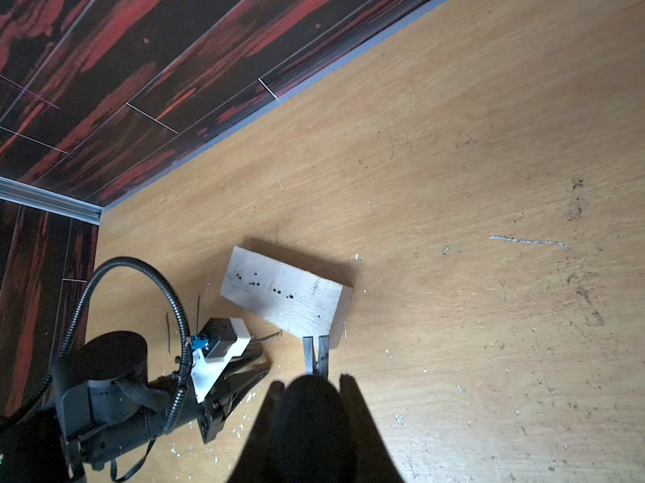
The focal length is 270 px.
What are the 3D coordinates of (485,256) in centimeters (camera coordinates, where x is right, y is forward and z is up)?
(18.0, 31.6, -1.5)

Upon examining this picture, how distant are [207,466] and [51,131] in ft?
2.153

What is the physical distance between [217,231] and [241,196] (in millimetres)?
82

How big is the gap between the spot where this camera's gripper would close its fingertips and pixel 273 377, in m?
0.339

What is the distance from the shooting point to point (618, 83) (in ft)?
0.979

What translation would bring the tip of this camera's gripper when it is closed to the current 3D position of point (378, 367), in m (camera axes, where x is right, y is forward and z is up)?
(0.074, 0.244, -0.094)

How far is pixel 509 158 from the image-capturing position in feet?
1.068

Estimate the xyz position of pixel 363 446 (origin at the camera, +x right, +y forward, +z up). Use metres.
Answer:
(0.010, 0.066, -0.046)

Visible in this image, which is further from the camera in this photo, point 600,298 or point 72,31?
point 72,31

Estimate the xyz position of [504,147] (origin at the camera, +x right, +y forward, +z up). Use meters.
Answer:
(0.210, 0.330, 0.102)

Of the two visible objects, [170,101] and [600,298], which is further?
[170,101]

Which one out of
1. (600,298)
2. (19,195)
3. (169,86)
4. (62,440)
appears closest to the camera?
(62,440)

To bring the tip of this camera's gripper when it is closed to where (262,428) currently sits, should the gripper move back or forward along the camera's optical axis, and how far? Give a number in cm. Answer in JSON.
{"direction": "back", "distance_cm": 2.4}

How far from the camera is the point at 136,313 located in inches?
22.72

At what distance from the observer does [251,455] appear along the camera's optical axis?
0.208 feet

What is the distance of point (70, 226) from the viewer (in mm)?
735

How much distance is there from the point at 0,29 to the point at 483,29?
0.652 meters

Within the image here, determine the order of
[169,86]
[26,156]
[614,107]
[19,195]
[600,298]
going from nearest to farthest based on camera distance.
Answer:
[600,298] → [614,107] → [169,86] → [26,156] → [19,195]

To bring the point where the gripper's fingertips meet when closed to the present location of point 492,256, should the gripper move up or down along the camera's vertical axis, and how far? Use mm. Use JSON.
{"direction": "up", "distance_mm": 34}

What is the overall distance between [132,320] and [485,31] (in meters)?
0.795

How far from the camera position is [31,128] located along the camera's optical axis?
1.597 ft

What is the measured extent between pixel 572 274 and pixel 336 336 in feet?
0.824

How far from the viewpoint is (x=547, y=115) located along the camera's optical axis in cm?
31.9

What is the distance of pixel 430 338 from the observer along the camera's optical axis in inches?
12.68

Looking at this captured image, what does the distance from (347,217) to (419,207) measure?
9.7 cm

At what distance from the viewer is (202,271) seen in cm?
51.2
